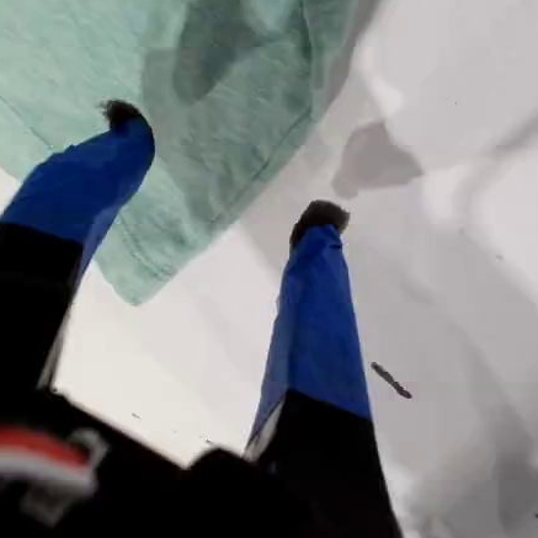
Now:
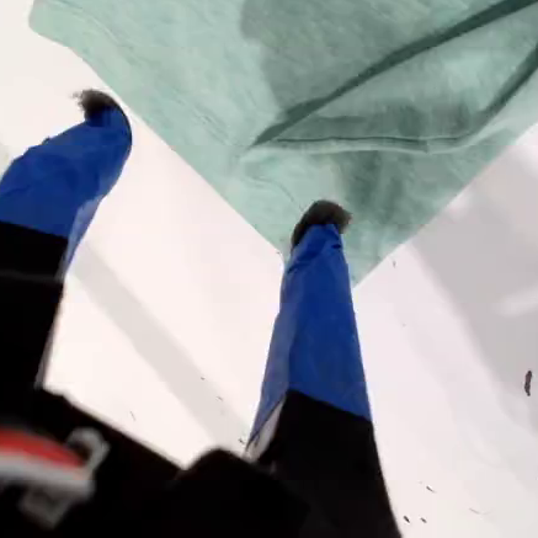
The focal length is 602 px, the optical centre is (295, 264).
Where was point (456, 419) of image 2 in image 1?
[221, 363]
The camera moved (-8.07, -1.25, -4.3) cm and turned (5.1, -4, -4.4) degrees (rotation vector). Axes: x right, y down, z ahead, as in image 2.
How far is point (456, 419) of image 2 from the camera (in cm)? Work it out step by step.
In image 1: (221, 363)
Lens distortion: small
Without the rotation = (221, 363) rotated by (-5.1, 4, 4.4) degrees = (253, 414)
Shift in x = 253 - 456 = -203 px
Pixels from centre = 253 - 295 = -42 px
Depth = (focal length · move right - pixels from centre · move ahead) / shift = (602 · (-8.07) - (-42) · (-4.3)) / (-203) = (-4858.14 - 180.6) / (-203) = -5038.74 / (-203) = 24.8 cm
